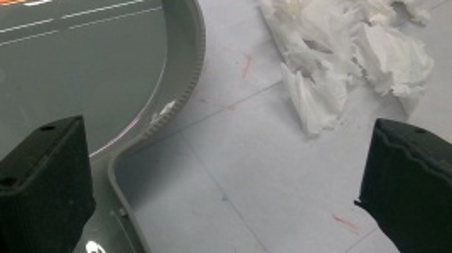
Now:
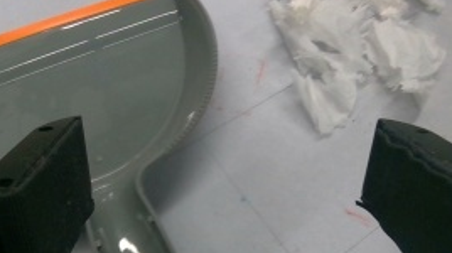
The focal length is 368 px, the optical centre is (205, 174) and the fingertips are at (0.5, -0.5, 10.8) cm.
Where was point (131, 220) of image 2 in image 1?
[102, 217]
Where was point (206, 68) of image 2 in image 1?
[191, 57]
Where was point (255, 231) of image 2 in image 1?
[237, 235]
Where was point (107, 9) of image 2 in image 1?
out of view
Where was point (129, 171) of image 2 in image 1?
[98, 160]
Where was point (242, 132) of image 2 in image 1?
[225, 127]
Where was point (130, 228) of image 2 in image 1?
[100, 226]
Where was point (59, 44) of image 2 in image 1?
[23, 20]
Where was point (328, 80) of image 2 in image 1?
[318, 79]
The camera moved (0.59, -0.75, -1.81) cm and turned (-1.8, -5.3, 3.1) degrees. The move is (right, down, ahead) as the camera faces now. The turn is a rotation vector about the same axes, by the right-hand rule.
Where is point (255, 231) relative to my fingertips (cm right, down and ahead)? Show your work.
Match in image 1: (237, 235)
Lens distortion: small
Corrected for the turn = (237, 235) rotated by (1.8, 5.3, -3.1) degrees = (274, 221)
Parallax in x = 274 - 255 = 19 px
Pixels from centre = 274 - 205 = 69 px
Depth = (focal length * move right - pixels from centre * move ahead) / parallax = (368 * 0.59 - 69 * (-1.81)) / 19 = (217.12 - (-124.89)) / 19 = 342.01 / 19 = 18.0 cm
Right of the camera = (x - centre x) * depth / focal length = (255 - 205) * 18.0 / 368 = 2.4 cm
Down from the camera = (y - centre y) * depth / focal length = (231 - 174) * 18.0 / 368 = 2.8 cm
From the fingertips = (right, down, depth) - fingertips = (2.4, 2.8, 18.0) - (0.5, -0.5, 10.8) = (1.9, 3.3, 7.2) cm
Between the fingers? no
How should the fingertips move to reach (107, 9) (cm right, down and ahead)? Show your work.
Match in image 1: out of view, so can't triangulate
Estimated depth: about 22.6 cm
Right of the camera = (x - centre x) * depth / focal length = (107 - 205) * 22.6 / 368 = -6.0 cm
Down from the camera = (y - centre y) * depth / focal length = (9 - 174) * 22.6 / 368 = -10.1 cm
From the fingertips = (right, down, depth) - fingertips = (-6.0, -10.1, 22.6) - (0.5, -0.5, 10.8) = (-6.5, -9.6, 11.8) cm
Between the fingers? no
